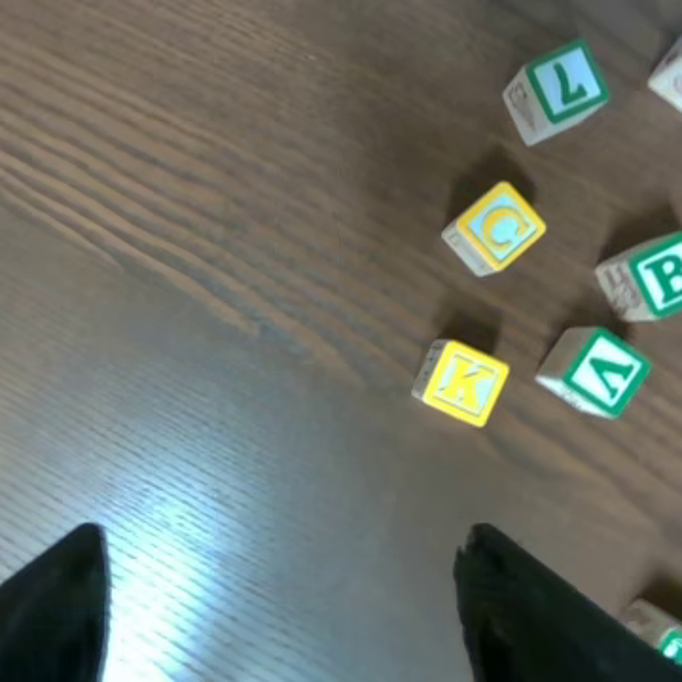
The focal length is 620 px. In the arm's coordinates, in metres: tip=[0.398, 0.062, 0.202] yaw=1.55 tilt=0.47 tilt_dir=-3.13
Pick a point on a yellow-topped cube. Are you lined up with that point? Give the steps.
Yellow-topped cube: at (461, 377)
Spot straight below the gripper: (282, 416)
Gap right in the picture ≈ 0.079 m
Gap up in the picture ≈ 0.022 m
Picture right, in the arm's axes = (cos(yaw), sin(yaw)) = (cos(1.55), sin(1.55)) = (0.021, 1.000)
Picture up, in the arm's axes = (-sin(yaw), cos(yaw)) = (-1.000, 0.021)
Move = gap right × picture right + gap up × picture up = 0.079 × (0.021, 1.000) + 0.022 × (-1.000, 0.021) = (-0.020, 0.079) m
New position = tip + move = (0.398, 0.062) + (-0.020, 0.079) = (0.378, 0.141) m
Distance to move = √((-0.020)² + 0.079²) = 0.081 m
Lined up (within 0.02 m)? 0.081 ≥ 0.02, so no
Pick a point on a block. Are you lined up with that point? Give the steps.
Block: at (554, 93)
Spot straight below the gripper: (282, 416)
Gap right in the picture ≈ 0.118 m
Gap up in the picture ≈ 0.147 m
Picture right, in the arm's axes = (cos(yaw), sin(yaw)) = (cos(1.55), sin(1.55)) = (0.021, 1.000)
Picture up, in the arm's axes = (-sin(yaw), cos(yaw)) = (-1.000, 0.021)
Move = gap right × picture right + gap up × picture up = 0.118 × (0.021, 1.000) + 0.147 × (-1.000, 0.021) = (-0.145, 0.121) m
New position = tip + move = (0.398, 0.062) + (-0.145, 0.121) = (0.253, 0.183) m
Distance to move = √((-0.145)² + 0.121²) = 0.189 m
Lined up (within 0.02 m)? 0.189 ≥ 0.02, so no
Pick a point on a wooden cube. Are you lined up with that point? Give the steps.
Wooden cube: at (656, 281)
Spot straight below the gripper: (282, 416)
Gap right in the picture ≈ 0.164 m
Gap up in the picture ≈ 0.065 m
Picture right, in the arm's axes = (cos(yaw), sin(yaw)) = (cos(1.55), sin(1.55)) = (0.021, 1.000)
Picture up, in the arm's axes = (-sin(yaw), cos(yaw)) = (-1.000, 0.021)
Move = gap right × picture right + gap up × picture up = 0.164 × (0.021, 1.000) + 0.065 × (-1.000, 0.021) = (-0.062, 0.165) m
New position = tip + move = (0.398, 0.062) + (-0.062, 0.165) = (0.336, 0.227) m
Distance to move = √((-0.062)² + 0.165²) = 0.176 m
Lined up (within 0.02 m)? 0.176 ≥ 0.02, so no
